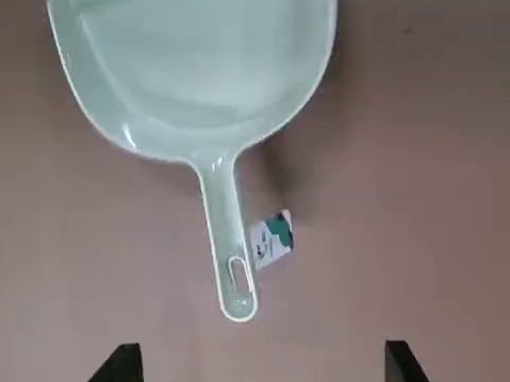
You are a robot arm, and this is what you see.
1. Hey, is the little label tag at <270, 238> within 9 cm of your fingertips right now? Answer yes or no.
no
